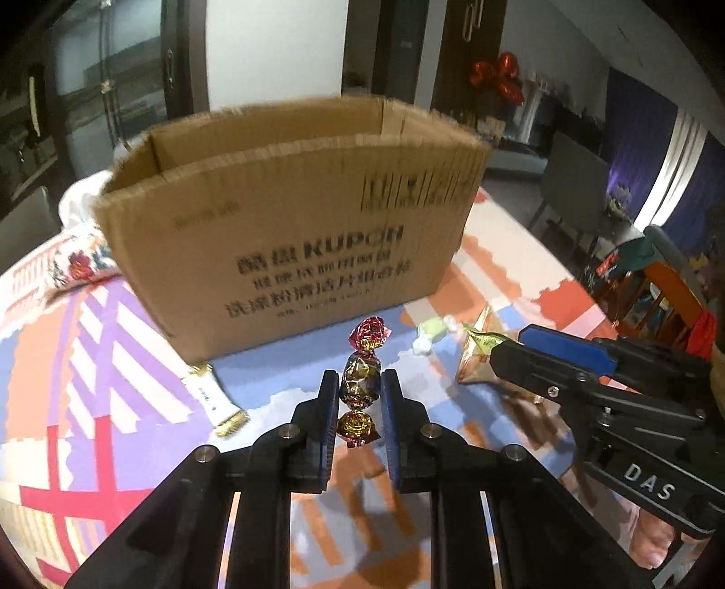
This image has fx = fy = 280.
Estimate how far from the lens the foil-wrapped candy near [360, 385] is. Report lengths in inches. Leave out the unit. 4.7
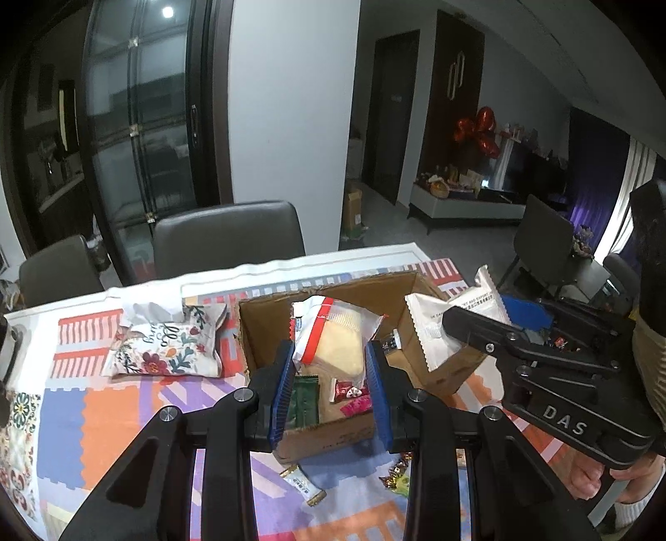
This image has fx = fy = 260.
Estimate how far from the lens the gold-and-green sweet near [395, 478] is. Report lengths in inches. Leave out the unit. 9.5
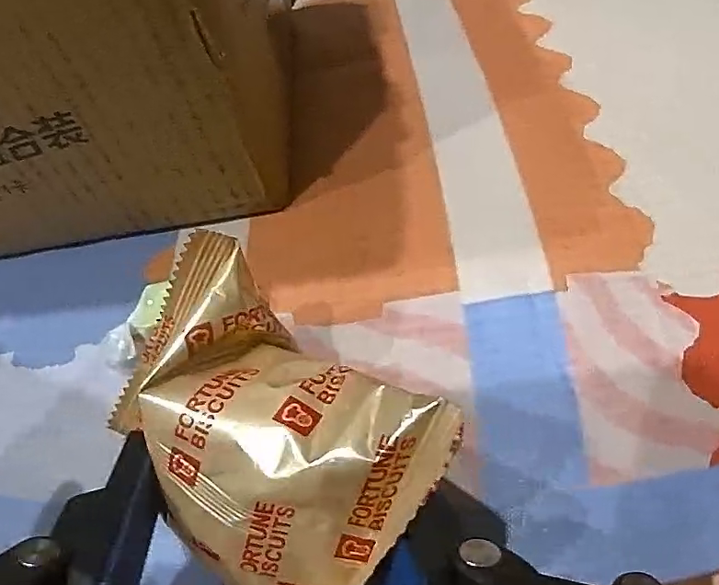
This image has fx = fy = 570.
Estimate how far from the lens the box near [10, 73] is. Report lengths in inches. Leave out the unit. 4.7
